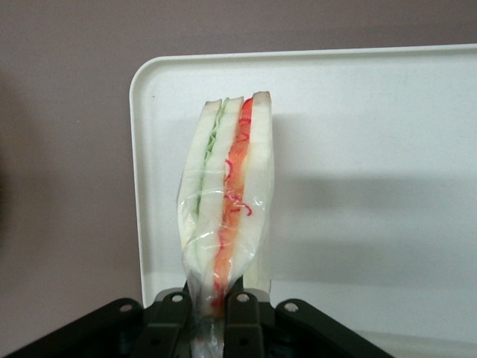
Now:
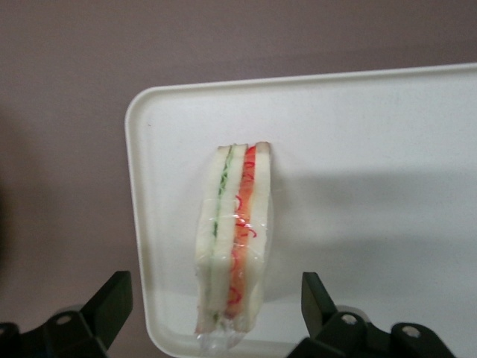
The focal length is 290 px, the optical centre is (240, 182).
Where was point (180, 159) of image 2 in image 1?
[184, 132]
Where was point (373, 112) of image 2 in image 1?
[380, 91]
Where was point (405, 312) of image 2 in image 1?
[401, 293]
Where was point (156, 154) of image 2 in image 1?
[159, 127]
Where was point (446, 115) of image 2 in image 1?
[454, 96]
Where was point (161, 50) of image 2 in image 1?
[169, 19]
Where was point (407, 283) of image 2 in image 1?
[405, 264]
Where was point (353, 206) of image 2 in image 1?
[356, 186]
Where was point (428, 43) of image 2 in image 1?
[441, 22]
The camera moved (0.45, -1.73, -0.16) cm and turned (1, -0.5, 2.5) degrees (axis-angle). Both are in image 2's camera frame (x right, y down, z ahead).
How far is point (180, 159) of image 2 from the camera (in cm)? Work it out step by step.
Match in image 1: (184, 132)
Lens distortion: small
With the camera's turn undone = (184, 132) rotated by (-1, 0.5, -2.5) degrees = (185, 140)
Shift in y = 140 - 159 = -19 px
Pixels from centre = 140 - 182 = -42 px
Depth = (focal length * move down - pixels from centre * move ahead) / shift = (290 * (-1.73) - (-42) * (-0.16)) / (-19) = (-501.7 - 6.72) / (-19) = -508.42 / (-19) = 26.8 cm
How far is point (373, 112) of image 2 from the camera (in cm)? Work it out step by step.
Match in image 1: (380, 91)
Lens distortion: small
With the camera's turn undone = (380, 91) rotated by (-1, 0.5, -2.5) degrees = (378, 90)
Shift in y = 90 - 112 = -22 px
Pixels from centre = 90 - 182 = -92 px
Depth = (focal length * move down - pixels from centre * move ahead) / shift = (290 * (-1.73) - (-92) * (-0.16)) / (-22) = (-501.7 - 14.72) / (-22) = -516.42 / (-22) = 23.5 cm
